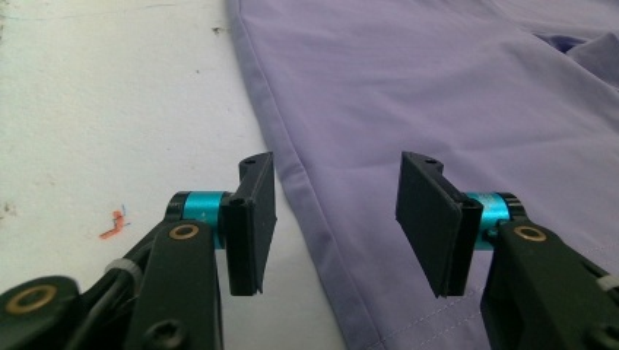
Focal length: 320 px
Please report the distance between the lens and point (491,89). [cm] Leave out the unit.
=> 19.7
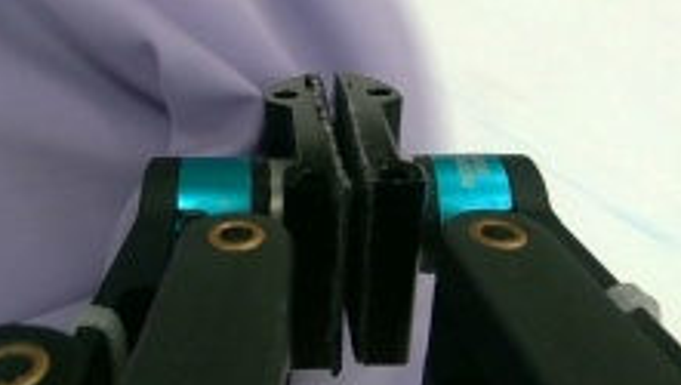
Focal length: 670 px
Please report the distance between the lens and point (303,115). [cm] Leave out the unit.
=> 11.5
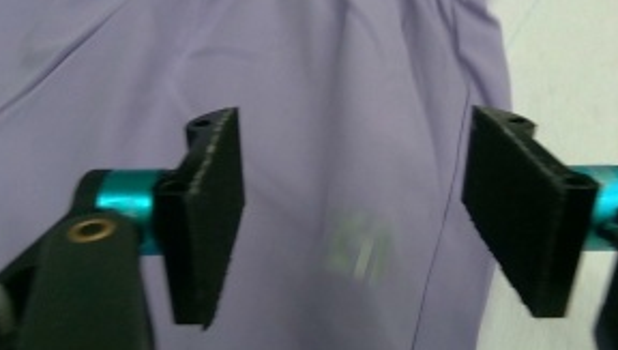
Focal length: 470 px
Please report the distance between the lens and point (415,127). [cm] Leave out the unit.
=> 18.4
